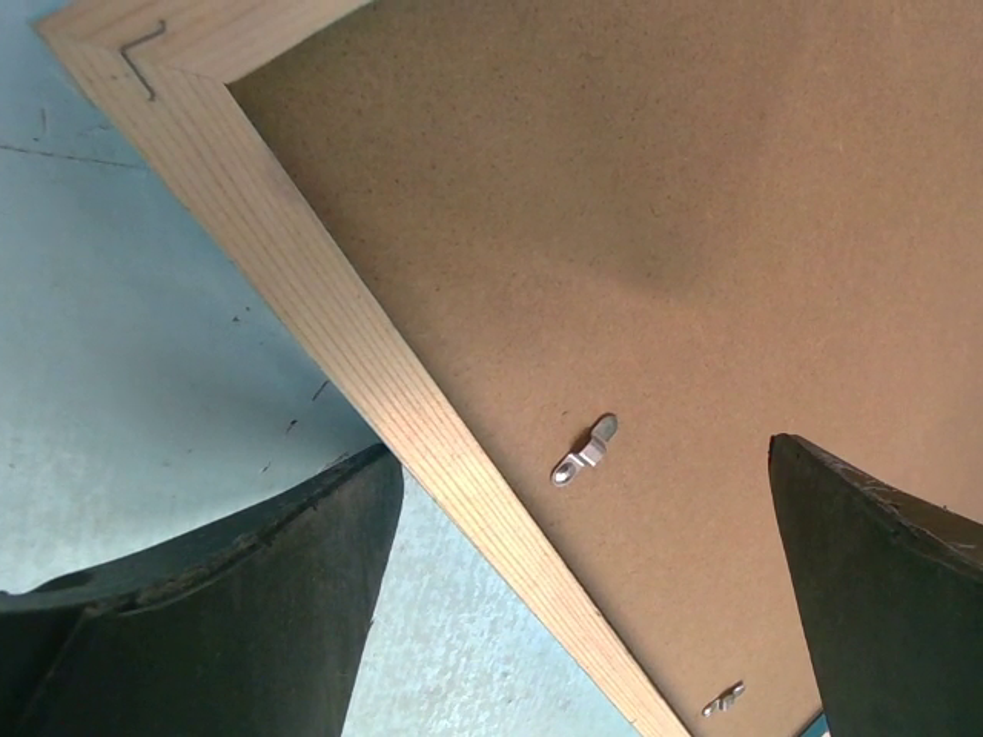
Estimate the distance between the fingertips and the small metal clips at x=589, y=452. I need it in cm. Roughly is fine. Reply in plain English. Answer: The distance from the fingertips to the small metal clips at x=589, y=452 is 3 cm.
